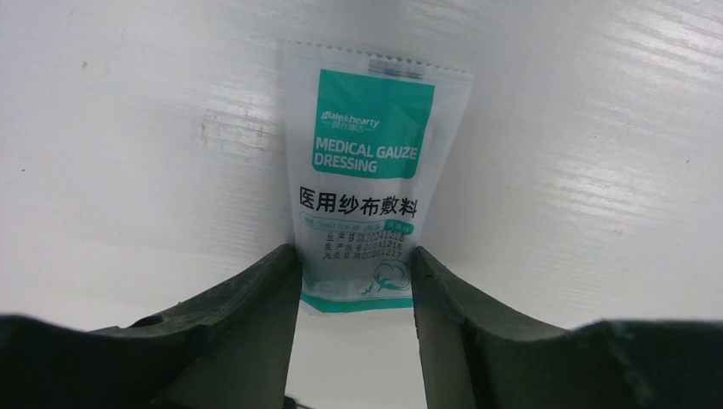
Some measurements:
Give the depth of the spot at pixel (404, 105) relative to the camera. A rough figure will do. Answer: Around 12 cm.
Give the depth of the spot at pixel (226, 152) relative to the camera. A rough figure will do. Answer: Around 13 cm.
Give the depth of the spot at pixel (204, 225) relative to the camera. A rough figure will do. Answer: Around 14 cm.
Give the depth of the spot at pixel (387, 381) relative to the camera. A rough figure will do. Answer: Around 19 cm.
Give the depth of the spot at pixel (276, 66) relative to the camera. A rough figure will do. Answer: Around 12 cm.
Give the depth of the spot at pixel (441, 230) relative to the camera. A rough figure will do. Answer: Around 14 cm.
